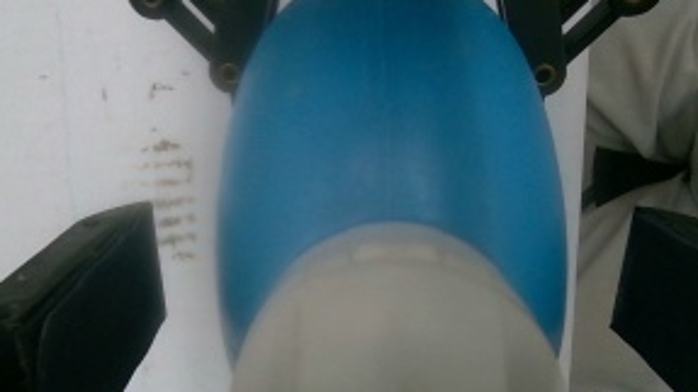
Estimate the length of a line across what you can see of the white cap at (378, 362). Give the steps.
Actual size ≈ 2.7 cm
Edge pixels: (239, 362), (555, 362)
Size in the image = 555 − 239 = 316 px
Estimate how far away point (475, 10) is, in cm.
6.8
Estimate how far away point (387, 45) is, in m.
0.06
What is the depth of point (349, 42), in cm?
6.3
